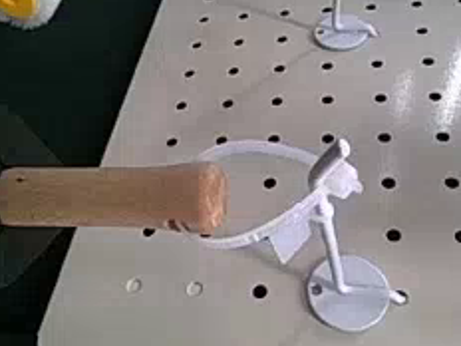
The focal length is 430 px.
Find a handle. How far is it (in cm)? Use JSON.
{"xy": [169, 197], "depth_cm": 10.3}
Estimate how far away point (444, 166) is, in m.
0.21
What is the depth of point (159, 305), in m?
0.19
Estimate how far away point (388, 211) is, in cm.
19.9
